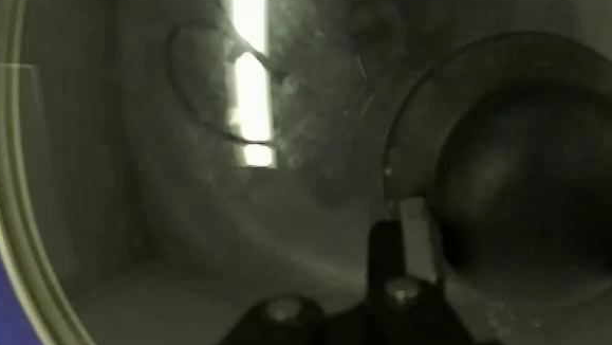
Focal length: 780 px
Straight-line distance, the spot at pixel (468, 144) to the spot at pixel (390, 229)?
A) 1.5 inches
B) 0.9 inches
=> B
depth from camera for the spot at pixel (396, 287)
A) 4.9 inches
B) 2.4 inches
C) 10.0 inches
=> A
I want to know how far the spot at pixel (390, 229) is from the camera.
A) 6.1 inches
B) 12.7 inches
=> A
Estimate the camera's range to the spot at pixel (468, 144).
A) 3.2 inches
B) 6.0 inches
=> B
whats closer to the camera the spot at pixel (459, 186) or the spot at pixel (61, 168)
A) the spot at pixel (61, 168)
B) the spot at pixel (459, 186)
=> B
